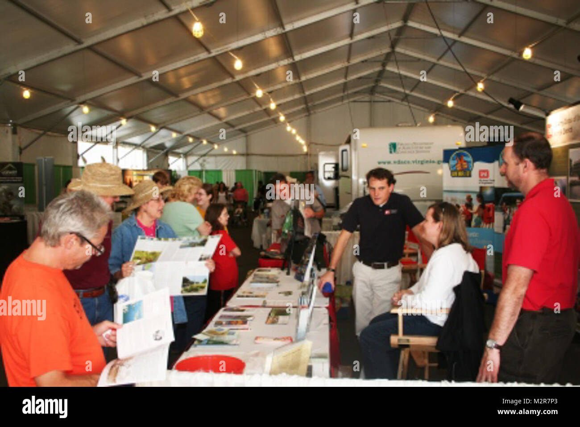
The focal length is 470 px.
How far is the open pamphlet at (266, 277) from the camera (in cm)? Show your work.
Opposite edges: (249, 280), (280, 280)
True span: about 25.1 cm
Span in pixels = 280 - 249 = 31 px
Depth = focal length * true span / span in pixels = 470 * 25.1 / 31 = 380.5 cm
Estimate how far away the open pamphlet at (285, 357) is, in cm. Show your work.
Opposite edges: (265, 358), (310, 357)
True span: about 16.3 cm
Span in pixels = sqrt((310 - 265)^2 + (358 - 357)^2) = 45 px
Depth = focal length * true span / span in pixels = 470 * 16.3 / 45 = 170.2 cm
